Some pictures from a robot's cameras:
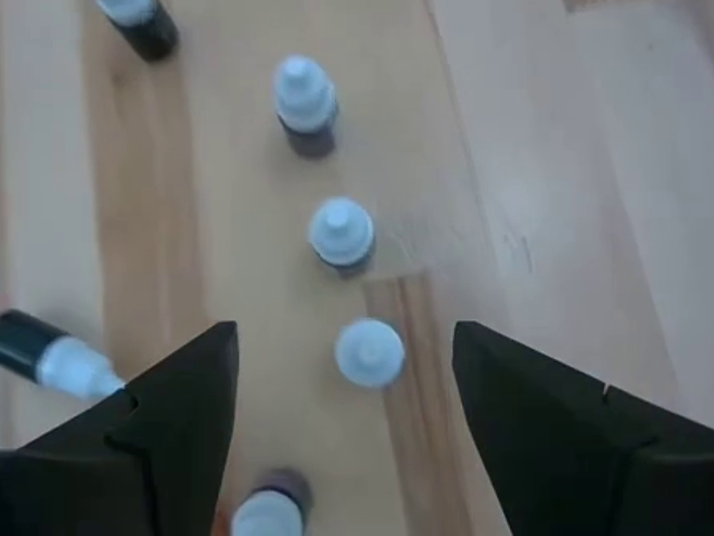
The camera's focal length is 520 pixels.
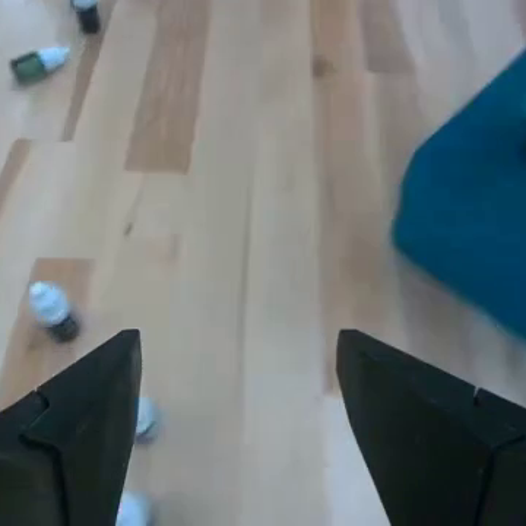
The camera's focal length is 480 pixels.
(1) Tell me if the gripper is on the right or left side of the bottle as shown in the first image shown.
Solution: Right
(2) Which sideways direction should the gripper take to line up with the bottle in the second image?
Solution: Left
